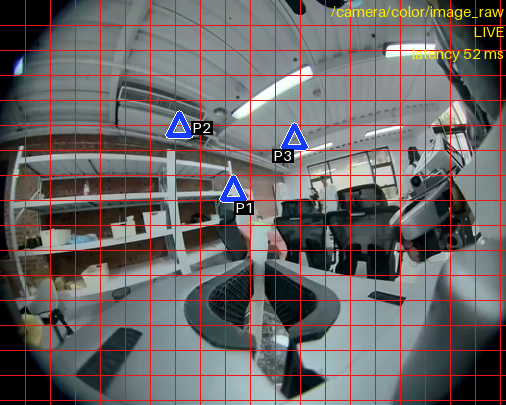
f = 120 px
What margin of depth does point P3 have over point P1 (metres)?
0.99 m

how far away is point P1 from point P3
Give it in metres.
2.35 m

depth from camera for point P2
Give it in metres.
1.46 m

